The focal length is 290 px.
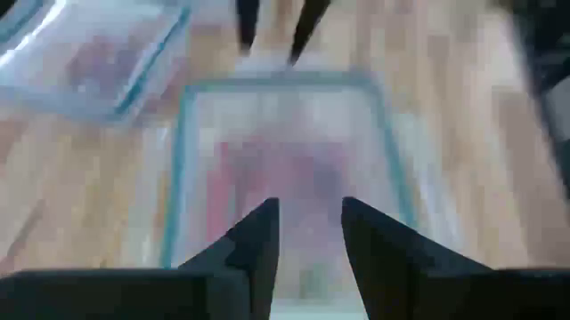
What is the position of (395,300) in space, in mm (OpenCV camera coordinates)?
(25, 32, 67)

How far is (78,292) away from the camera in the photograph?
0.112 ft

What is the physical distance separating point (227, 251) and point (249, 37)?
149mm

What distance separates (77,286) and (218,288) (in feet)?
0.054

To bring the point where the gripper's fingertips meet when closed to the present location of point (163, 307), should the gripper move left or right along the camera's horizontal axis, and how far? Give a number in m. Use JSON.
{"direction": "left", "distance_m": 0.025}

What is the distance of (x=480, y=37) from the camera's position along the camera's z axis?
37.8 centimetres

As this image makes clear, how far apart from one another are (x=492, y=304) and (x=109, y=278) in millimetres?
51

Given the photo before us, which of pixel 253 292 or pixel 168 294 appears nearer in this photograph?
pixel 168 294

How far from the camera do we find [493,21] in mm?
394

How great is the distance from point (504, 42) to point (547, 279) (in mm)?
459

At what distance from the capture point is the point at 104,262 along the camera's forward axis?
0.256 m

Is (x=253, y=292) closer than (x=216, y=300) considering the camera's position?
No

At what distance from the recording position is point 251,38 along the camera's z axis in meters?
0.178

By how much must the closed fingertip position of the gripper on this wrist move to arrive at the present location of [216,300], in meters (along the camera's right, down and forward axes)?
(-0.019, -0.001, -0.072)

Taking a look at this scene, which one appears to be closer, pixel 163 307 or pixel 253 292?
pixel 163 307

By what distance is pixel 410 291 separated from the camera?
6.1cm

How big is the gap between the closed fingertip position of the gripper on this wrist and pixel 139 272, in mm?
81

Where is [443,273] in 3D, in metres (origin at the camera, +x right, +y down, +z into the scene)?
(0.030, 0.021, 0.055)

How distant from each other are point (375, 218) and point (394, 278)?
0.85 inches

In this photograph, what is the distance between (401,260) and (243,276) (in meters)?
0.035

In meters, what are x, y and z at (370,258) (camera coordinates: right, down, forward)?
(0.023, 0.026, 0.080)

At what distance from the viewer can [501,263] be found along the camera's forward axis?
0.265 meters

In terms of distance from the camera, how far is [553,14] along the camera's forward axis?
17.42 inches

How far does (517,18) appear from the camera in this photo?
395 millimetres
